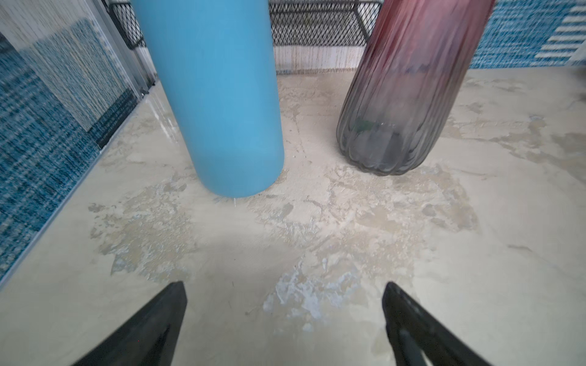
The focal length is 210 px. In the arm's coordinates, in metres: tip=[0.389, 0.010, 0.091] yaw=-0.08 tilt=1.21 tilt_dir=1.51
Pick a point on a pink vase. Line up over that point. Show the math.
Pink vase: pixel (424, 41)
Going straight down, the gripper lands at: (283, 327)
Error right in the picture: about 0.109 m
Error up in the picture: about 0.142 m
Picture right, in the arm's axes = (cos(yaw), sin(yaw)) = (cos(-0.08), sin(-0.08)) = (0.997, -0.080)
Picture up, in the arm's axes = (-sin(yaw), cos(yaw)) = (0.080, 0.997)
Move = error right * picture right + error up * picture up = 0.109 * (0.997, -0.080) + 0.142 * (0.080, 0.997) = (0.120, 0.133) m
Target = tip + move = (0.389, 0.010) + (0.120, 0.133) = (0.509, 0.143) m
Distance to move = sqrt(0.120^2 + 0.133^2) = 0.179 m
Lined up before moving (within 0.02 m)? 0.179 >= 0.02, so no
